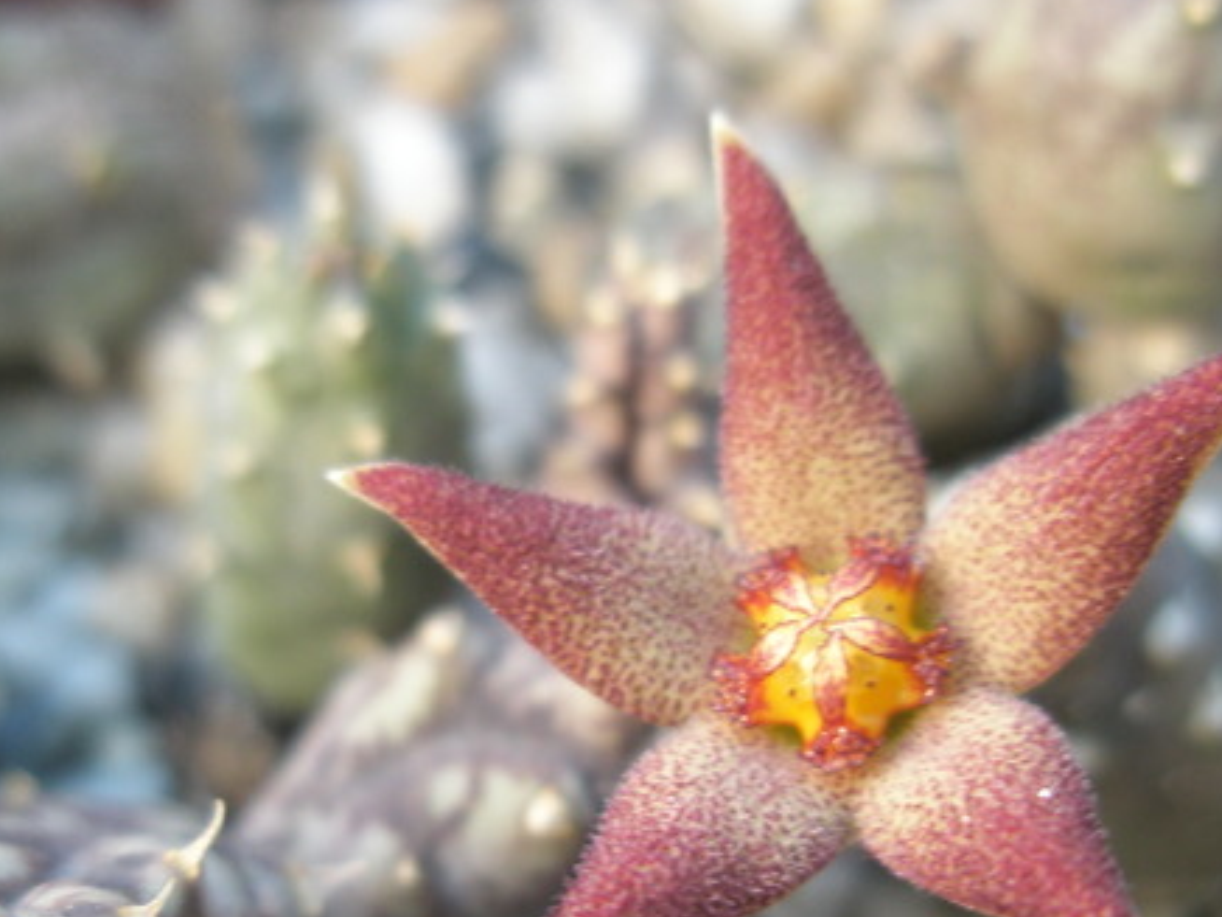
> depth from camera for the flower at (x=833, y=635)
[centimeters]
6.2 cm
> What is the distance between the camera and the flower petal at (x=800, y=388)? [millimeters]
63 mm
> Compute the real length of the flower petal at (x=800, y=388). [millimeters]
10 mm
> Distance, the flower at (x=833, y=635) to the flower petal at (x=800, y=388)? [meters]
0.006 m
